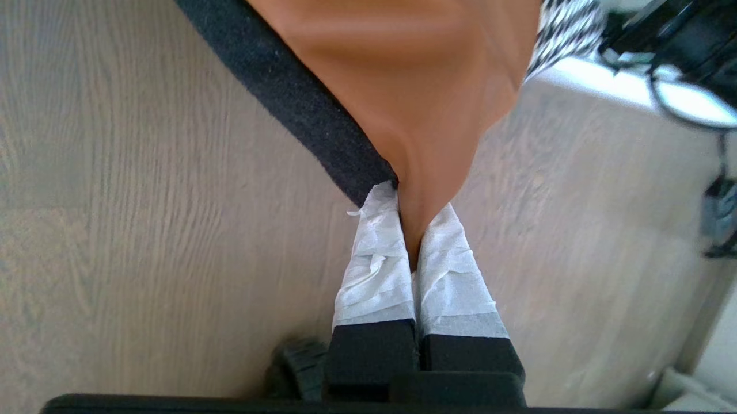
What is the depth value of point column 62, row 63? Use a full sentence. The depth of point column 62, row 63 is 0.316 m.
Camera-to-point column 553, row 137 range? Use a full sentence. The distance from the camera to point column 553, row 137 is 0.672 m.
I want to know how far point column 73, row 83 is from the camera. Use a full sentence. Point column 73, row 83 sits 0.323 m from the camera.
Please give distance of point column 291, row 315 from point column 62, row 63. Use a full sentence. From point column 291, row 315 to point column 62, row 63 it is 0.364 m.
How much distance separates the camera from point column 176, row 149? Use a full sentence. Measured from the camera, point column 176, row 149 is 0.383 m away.
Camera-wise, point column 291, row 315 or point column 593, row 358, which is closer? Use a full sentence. Looking at point column 291, row 315 and point column 593, row 358, the camera sits closer to point column 291, row 315.
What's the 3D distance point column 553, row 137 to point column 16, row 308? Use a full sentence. From point column 553, row 137 to point column 16, row 308 it is 0.766 m.
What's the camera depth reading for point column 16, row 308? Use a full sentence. The distance from the camera to point column 16, row 308 is 0.355 m.
